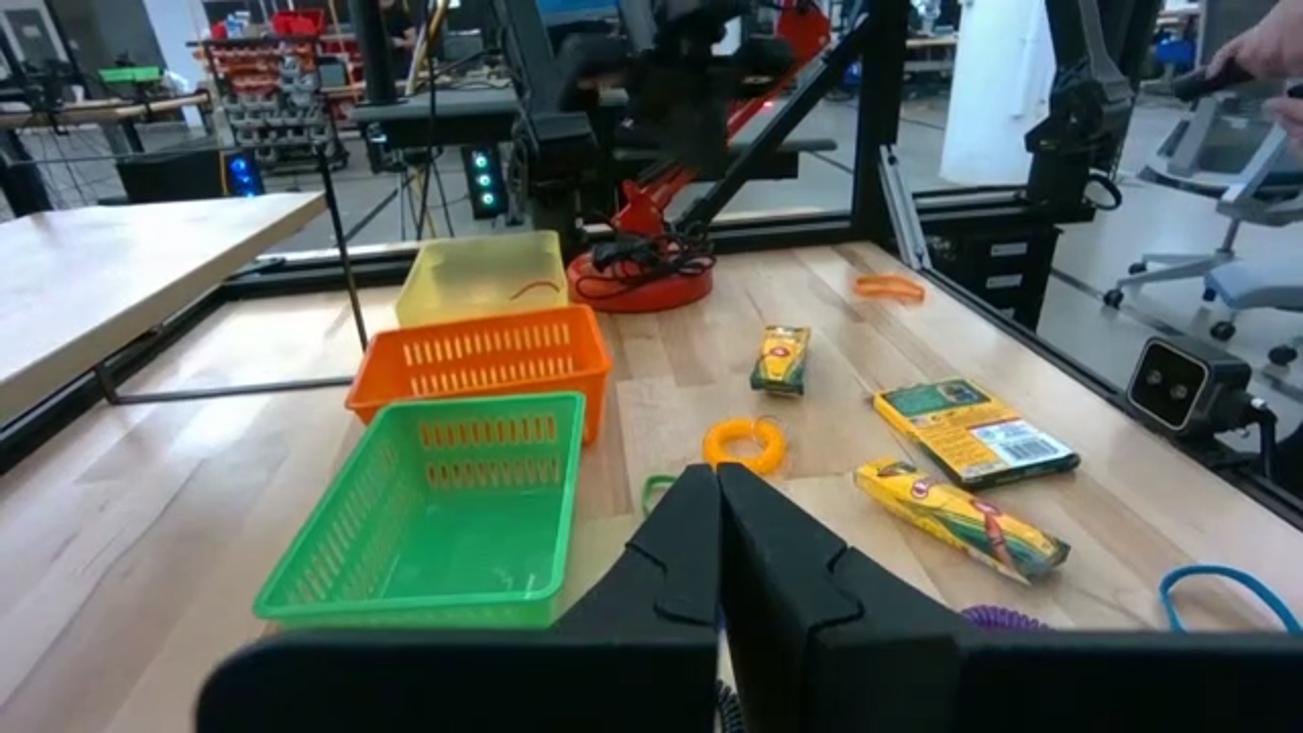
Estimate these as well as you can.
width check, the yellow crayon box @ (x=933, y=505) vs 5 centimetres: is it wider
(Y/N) N
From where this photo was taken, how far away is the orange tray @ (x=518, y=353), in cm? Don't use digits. forty-eight centimetres
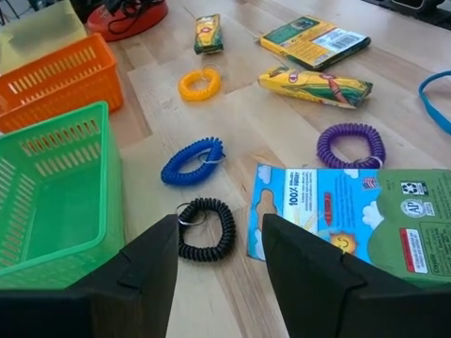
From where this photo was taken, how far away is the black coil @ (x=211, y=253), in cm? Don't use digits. twenty centimetres
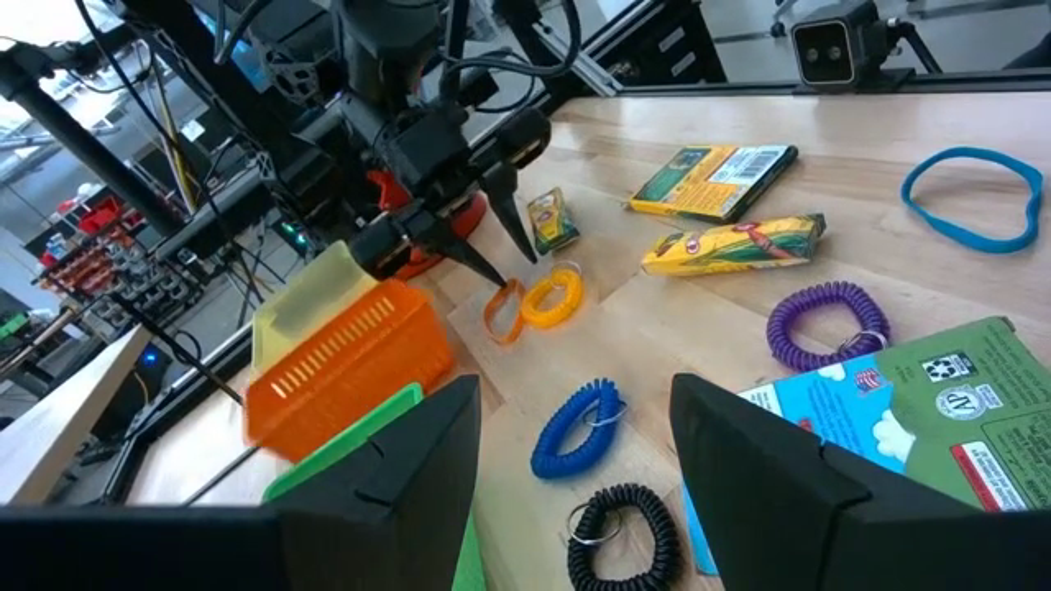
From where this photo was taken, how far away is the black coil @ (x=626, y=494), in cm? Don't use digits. twenty-three centimetres
